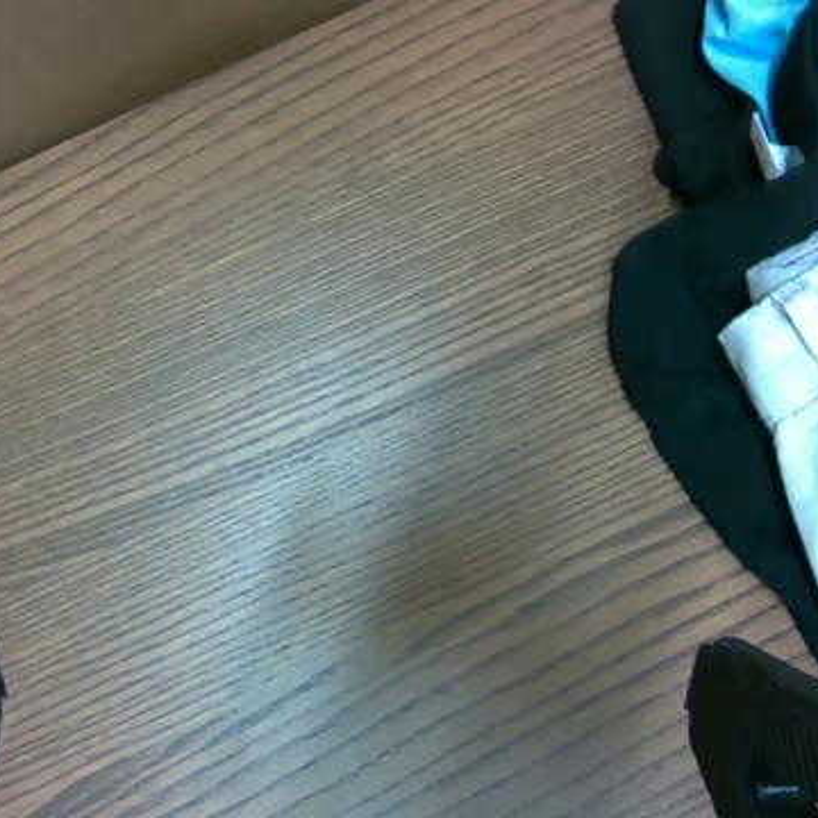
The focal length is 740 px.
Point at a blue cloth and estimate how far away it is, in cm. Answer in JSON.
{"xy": [741, 46], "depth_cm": 28.4}
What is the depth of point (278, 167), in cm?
32.0
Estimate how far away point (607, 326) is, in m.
0.301
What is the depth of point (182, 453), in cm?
30.8
